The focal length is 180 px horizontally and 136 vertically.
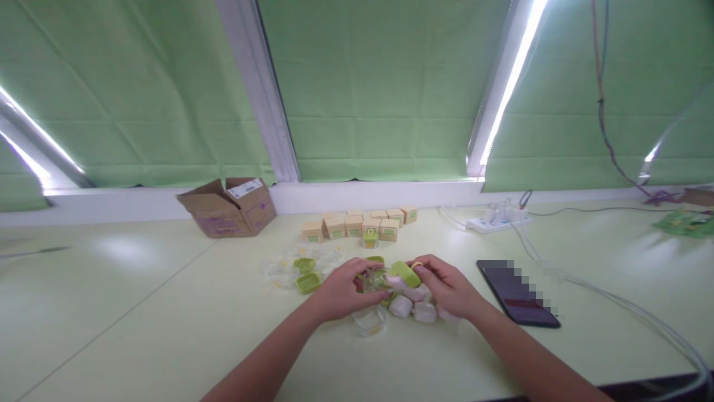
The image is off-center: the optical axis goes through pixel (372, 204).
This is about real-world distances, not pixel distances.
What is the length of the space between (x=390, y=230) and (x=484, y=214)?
0.34 metres

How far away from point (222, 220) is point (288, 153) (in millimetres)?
361

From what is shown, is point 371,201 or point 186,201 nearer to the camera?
point 186,201

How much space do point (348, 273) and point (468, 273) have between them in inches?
18.24

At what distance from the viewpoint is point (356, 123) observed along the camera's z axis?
682 millimetres

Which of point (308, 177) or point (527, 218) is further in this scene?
point (308, 177)

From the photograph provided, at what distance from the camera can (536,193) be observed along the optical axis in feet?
2.35

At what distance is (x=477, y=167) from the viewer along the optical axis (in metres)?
0.76

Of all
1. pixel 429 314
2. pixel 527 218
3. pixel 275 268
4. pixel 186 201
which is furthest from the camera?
pixel 527 218

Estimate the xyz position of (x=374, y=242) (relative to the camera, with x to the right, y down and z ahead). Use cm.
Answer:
(0.5, 14.0, 49.8)

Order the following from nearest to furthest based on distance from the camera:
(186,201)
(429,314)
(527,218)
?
(429,314) → (186,201) → (527,218)

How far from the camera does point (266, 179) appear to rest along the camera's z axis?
2.518ft

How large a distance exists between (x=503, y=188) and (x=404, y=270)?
0.70 metres

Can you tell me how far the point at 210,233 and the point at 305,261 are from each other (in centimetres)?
38.5

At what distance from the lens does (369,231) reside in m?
0.50

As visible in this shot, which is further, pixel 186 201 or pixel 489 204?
pixel 489 204

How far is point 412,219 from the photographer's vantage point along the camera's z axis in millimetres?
617

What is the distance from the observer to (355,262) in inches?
12.39

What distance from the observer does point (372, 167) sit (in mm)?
785

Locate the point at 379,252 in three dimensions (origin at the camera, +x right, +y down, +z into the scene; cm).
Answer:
(1.9, 18.0, 50.3)

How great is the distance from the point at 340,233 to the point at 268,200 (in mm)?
323

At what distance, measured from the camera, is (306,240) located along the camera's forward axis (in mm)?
520

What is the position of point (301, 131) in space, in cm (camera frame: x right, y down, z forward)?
(-26.0, -35.1, 66.7)
